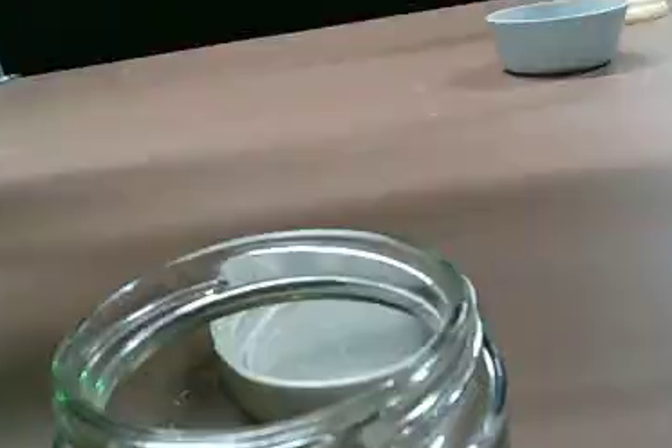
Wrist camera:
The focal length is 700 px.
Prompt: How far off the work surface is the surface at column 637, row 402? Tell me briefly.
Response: Its height is 0 mm.

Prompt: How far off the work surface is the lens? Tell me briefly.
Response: It's 129 mm up.

